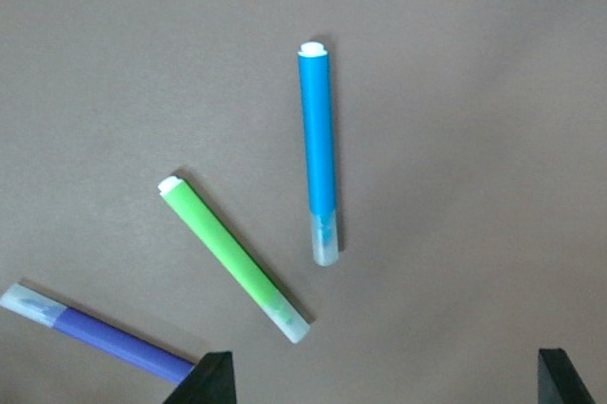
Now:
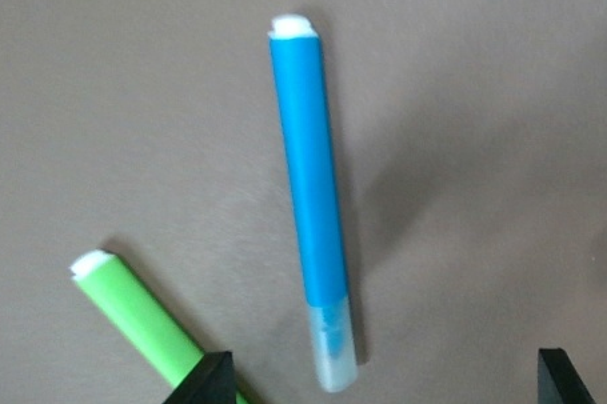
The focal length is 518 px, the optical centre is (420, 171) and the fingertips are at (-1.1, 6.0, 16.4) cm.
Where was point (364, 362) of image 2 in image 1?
[343, 250]
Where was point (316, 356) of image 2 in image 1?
[314, 244]
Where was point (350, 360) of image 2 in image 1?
[334, 248]
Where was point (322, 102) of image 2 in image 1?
[328, 93]
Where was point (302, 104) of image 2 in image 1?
[316, 95]
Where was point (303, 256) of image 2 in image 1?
[309, 185]
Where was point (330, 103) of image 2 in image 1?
[331, 92]
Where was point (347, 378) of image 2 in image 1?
[332, 258]
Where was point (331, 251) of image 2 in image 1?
[328, 181]
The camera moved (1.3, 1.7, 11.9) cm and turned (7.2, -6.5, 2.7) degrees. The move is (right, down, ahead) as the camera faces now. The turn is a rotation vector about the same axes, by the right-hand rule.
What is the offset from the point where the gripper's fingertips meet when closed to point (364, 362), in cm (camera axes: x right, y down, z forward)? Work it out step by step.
In image 1: (343, 250)
Lens distortion: small
Corrected for the turn = (343, 250) rotated by (-7.2, 6.5, -2.7) degrees = (406, 319)
Disparity in y = 319 − 362 = -43 px
Pixels from centre = 319 − 171 = 148 px
Depth = (focal length × move down − pixels from centre × move ahead) ÷ disparity = (518 × 1.7 − 148 × 11.9) ÷ (-43) = (880.6 − 1761.2) ÷ (-43) = -880.6 ÷ (-43) = 20.5 cm
Right of the camera = (x − centre x) × depth ÷ focal length = (364 − 420) × 20.5 ÷ 518 = -2.2 cm
Down from the camera = (y − centre y) × depth ÷ focal length = (362 − 171) × 20.5 ÷ 518 = 7.6 cm
From the fingertips = (right, down, depth) − fingertips = (-2.2, 7.6, 20.5) − (-1.1, 6.0, 16.4) = (-1.1, 1.6, 4.1) cm
Between the fingers? no
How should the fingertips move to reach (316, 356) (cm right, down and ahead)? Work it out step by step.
In image 1: (314, 244)
Lens distortion: small
Corrected for the turn = (314, 244) rotated by (-7.2, 6.5, -2.7) degrees = (377, 314)
Disparity in x = 377 − 316 = 61 px
Pixels from centre = 377 − 420 = -43 px
Depth = (focal length × move right − pixels from centre × move ahead) ÷ disparity = (518 × 1.3 − (-43) × 11.9) ÷ 61 = (673.4 − (-511.7)) ÷ 61 = 1185.1 ÷ 61 = 19.4 cm
Right of the camera = (x − centre x) × depth ÷ focal length = (316 − 420) × 19.4 ÷ 518 = -3.9 cm
Down from the camera = (y − centre y) × depth ÷ focal length = (356 − 171) × 19.4 ÷ 518 = 6.9 cm
From the fingertips = (right, down, depth) − fingertips = (-3.9, 6.9, 19.4) − (-1.1, 6.0, 16.4) = (-2.8, 0.9, 3.0) cm
Between the fingers? no
